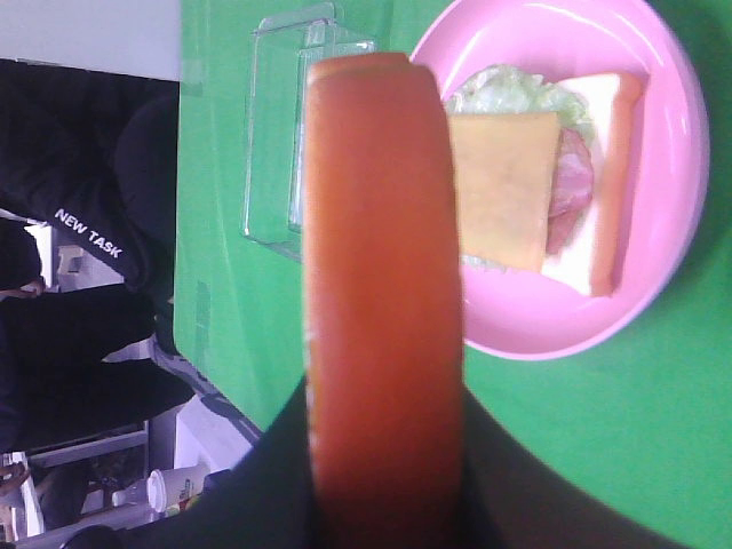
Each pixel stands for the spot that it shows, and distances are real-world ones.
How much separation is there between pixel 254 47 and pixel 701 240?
40.0 cm

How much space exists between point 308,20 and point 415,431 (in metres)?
0.420

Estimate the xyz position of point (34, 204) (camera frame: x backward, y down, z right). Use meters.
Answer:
(-0.913, -0.080, -0.523)

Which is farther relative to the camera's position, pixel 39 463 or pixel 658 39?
pixel 39 463

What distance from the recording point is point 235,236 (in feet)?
2.197

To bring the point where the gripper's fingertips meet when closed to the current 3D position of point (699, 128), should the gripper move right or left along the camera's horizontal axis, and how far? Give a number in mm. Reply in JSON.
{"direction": "right", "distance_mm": 139}

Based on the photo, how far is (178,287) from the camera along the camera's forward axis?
83.0cm

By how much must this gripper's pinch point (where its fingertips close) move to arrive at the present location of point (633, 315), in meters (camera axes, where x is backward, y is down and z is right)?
(-0.140, -0.004, 0.120)

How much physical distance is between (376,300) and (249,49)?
0.607 meters

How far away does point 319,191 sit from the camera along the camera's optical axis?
74 mm

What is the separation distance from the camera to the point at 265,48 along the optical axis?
52.4 centimetres

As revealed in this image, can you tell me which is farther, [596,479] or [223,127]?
[223,127]

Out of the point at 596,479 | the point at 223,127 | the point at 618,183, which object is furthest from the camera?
the point at 223,127

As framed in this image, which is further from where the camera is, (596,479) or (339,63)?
(596,479)

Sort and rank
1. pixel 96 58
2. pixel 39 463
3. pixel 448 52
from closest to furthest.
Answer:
pixel 448 52 < pixel 96 58 < pixel 39 463

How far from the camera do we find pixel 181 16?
771mm

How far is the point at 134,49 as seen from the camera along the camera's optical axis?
767 mm

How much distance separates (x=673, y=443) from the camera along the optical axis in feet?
0.912

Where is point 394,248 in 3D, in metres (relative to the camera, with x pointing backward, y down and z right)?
(-0.072, -0.001, 0.004)

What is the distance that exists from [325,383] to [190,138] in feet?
2.484

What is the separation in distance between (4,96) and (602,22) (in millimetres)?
933

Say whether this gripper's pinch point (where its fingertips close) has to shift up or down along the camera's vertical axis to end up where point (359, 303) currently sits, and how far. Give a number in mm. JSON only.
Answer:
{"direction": "up", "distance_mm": 25}

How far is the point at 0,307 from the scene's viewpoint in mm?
1180

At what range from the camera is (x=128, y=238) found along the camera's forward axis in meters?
0.929

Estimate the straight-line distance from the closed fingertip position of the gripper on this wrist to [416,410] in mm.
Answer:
50

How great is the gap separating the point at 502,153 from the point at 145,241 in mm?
762

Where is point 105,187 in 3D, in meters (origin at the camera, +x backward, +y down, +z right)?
(-0.933, -0.110, -0.421)
